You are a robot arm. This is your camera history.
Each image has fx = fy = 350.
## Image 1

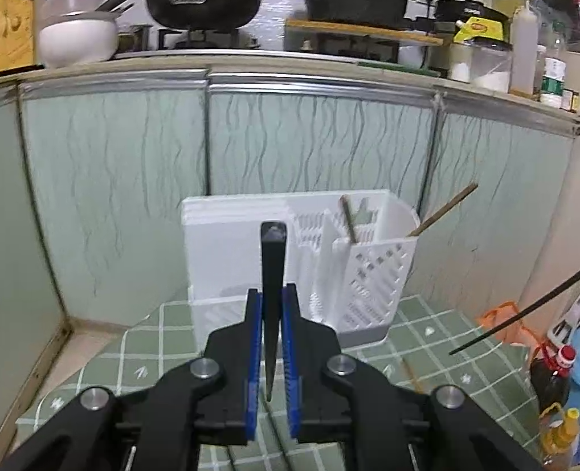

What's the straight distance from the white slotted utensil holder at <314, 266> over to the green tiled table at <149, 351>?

Around 23.0cm.

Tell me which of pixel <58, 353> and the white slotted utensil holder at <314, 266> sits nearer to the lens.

The nearer one is the white slotted utensil holder at <314, 266>.

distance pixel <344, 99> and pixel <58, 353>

Somewhere around 100.5cm.

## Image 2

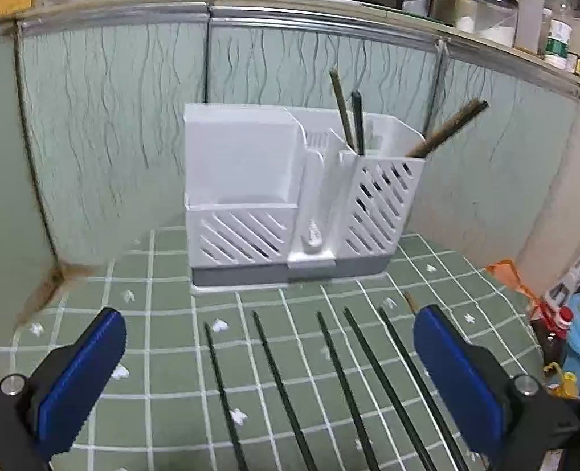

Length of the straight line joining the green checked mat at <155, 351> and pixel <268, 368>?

Best guess: 10.7cm.

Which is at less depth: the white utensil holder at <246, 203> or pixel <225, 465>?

That's pixel <225, 465>.

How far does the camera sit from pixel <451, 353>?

Looks like 8.8cm.

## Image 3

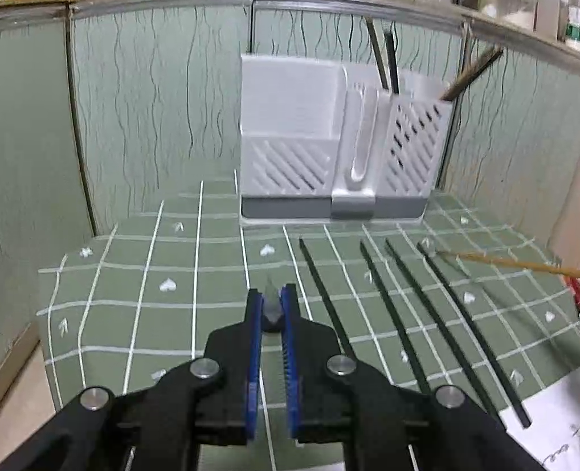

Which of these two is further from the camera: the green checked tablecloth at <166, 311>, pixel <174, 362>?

Probably the green checked tablecloth at <166, 311>.

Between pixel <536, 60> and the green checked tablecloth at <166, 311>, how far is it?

Just about 86.0cm.

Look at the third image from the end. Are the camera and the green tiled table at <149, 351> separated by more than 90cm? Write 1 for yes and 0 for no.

0

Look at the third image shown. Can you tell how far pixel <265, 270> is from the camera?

I'd estimate 33.9cm.

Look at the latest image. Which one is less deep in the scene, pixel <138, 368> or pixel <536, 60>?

Pretty sure it's pixel <138, 368>.

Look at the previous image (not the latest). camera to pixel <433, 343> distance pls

Estimated at 10.1cm.

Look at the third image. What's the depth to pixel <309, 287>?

About 32.4cm from the camera.

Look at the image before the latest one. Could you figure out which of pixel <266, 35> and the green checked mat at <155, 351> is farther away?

Pixel <266, 35> is more distant.

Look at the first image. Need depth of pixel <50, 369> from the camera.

76.9cm from the camera.

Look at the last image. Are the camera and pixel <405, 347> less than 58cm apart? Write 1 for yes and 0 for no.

1

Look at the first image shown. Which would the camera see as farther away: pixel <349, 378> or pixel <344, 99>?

Pixel <344, 99> is more distant.

